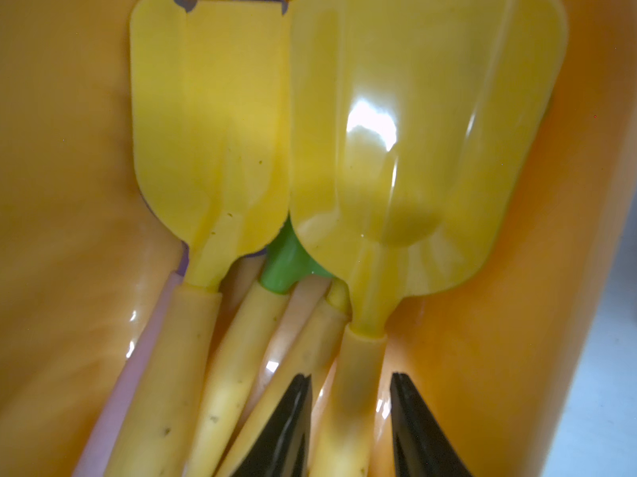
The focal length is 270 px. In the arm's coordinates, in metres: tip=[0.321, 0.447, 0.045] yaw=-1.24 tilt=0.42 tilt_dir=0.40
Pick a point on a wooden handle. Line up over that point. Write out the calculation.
Wooden handle: at (153, 441)
Where the gripper would land: (344, 390)
Error right in the image ≈ -0.061 m
Error up in the image ≈ -0.011 m
Image right, in the arm's axes = (cos(yaw), sin(yaw)) = (cos(-1.24), sin(-1.24)) = (0.325, -0.946)
Image up, in the arm's axes = (-sin(yaw), cos(yaw)) = (0.946, 0.325)
Move = error right × image right + error up × image up = -0.061 × (0.325, -0.946) + (-0.011) × (0.946, 0.325) = (-0.030, 0.054) m
New position = tip + move = (0.321, 0.447) + (-0.030, 0.054) = (0.291, 0.501) m
Distance to move = √((-0.030)² + 0.054²) = 0.062 m
Lined up to begin with (within 0.02 m)? 0.062 ≥ 0.02, so no
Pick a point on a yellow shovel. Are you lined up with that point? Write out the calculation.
Yellow shovel: at (209, 57)
Where the gripper would land: (344, 390)
Error right in the image ≈ -0.048 m
Error up in the image ≈ 0.109 m
Image right, in the arm's axes = (cos(yaw), sin(yaw)) = (cos(-1.24), sin(-1.24)) = (0.325, -0.946)
Image up, in the arm's axes = (-sin(yaw), cos(yaw)) = (0.946, 0.325)
Move = error right × image right + error up × image up = -0.048 × (0.325, -0.946) + 0.109 × (0.946, 0.325) = (0.088, 0.081) m
New position = tip + move = (0.321, 0.447) + (0.088, 0.081) = (0.409, 0.528) m
Distance to move = √(0.088² + 0.081²) = 0.120 m
Lined up (within 0.02 m)? 0.120 ≥ 0.02, so no
